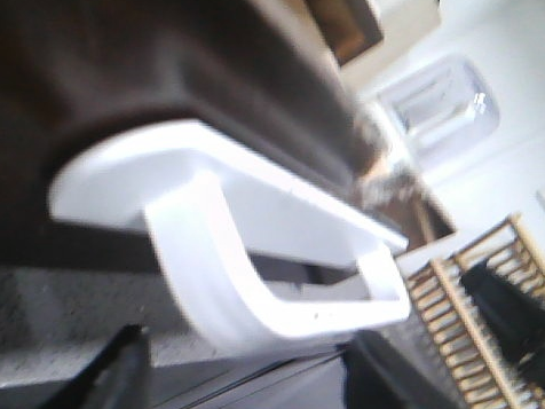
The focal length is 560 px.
The camera is separated from the spot at 207,339 by 4.0 inches.
Looking through the camera, the spot at 386,180 is about 7.7 inches away.
The spot at 54,325 appears at a camera distance of 10.9 inches.
The spot at 172,183 is at a depth of 3.9 inches.
Looking through the camera, the spot at 210,164 is about 3.8 inches away.
The camera sees the spot at 91,368 at a depth of 3.6 inches.
Measured from the camera, the spot at 236,76 is 3.3 inches away.
